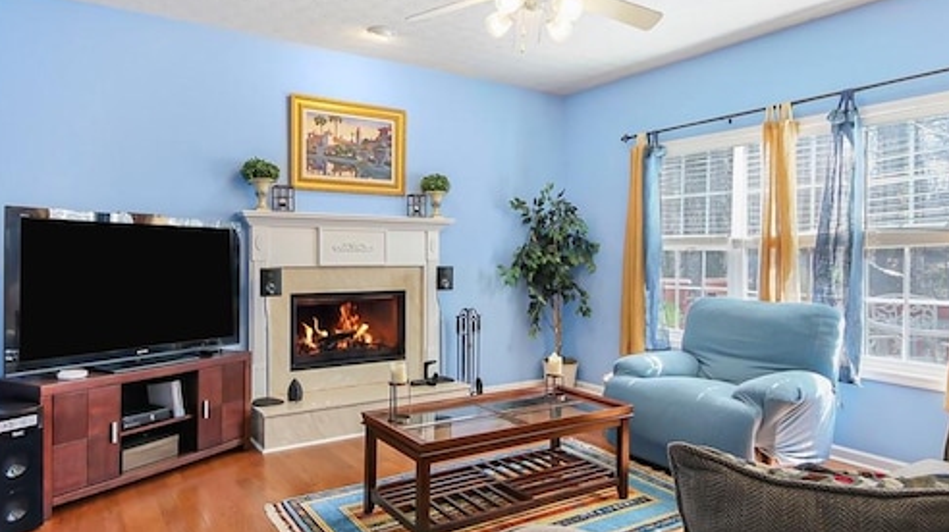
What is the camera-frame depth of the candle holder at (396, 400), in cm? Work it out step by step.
Edges: (400, 382), (399, 423)
Physical size parallel to the image plane ≈ 19.9 cm
Apparent size = √((400 - 399)² + (423 - 382)²) = 41 px
Focal length ≈ 640 px
Depth = focal length × physical size / apparent size = 640 × 19.9 / 41 = 310.6 cm
